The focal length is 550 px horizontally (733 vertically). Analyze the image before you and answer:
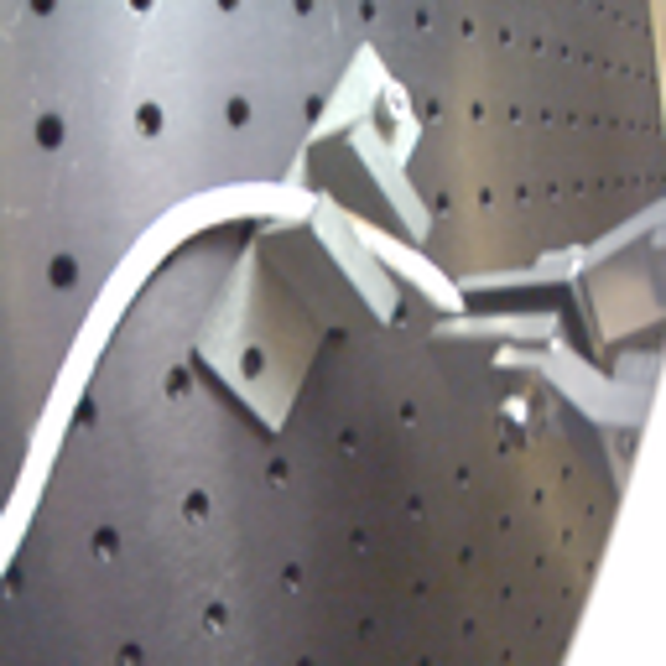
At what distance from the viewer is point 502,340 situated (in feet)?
0.380

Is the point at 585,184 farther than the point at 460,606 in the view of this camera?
Yes

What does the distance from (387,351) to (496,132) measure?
0.085m

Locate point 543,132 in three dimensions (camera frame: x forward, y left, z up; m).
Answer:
(0.224, -0.091, 0.068)

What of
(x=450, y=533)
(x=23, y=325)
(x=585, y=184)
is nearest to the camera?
(x=23, y=325)

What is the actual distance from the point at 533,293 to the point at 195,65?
94 millimetres

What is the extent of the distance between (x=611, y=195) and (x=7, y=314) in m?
0.276

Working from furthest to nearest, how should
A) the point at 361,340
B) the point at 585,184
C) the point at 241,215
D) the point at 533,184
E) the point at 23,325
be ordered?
1. the point at 585,184
2. the point at 533,184
3. the point at 361,340
4. the point at 241,215
5. the point at 23,325

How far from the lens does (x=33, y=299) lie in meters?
0.110

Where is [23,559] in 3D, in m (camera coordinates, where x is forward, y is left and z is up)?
(0.109, 0.073, -0.039)

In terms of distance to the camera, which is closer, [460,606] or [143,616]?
[143,616]

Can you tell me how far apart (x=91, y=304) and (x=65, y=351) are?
1.0 centimetres

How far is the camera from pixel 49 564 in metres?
0.113

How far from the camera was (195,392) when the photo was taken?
0.135m

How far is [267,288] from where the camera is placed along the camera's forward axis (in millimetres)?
143

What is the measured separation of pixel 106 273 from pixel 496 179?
14.7cm

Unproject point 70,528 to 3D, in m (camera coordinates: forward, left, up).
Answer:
(0.116, 0.063, -0.034)

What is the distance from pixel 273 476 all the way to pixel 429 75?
11.3cm

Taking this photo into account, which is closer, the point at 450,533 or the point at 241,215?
the point at 241,215

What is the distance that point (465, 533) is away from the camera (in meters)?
0.200

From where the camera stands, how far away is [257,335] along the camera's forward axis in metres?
0.141

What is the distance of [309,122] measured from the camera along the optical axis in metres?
0.165

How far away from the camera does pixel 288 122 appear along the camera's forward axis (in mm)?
148
